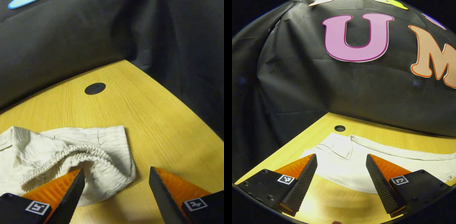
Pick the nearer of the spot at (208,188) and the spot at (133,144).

spot at (208,188)

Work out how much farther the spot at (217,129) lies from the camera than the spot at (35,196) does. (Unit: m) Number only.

0.394

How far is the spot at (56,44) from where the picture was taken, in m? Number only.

0.309

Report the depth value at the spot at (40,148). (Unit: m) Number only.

0.198

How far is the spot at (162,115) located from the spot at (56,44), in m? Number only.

0.330

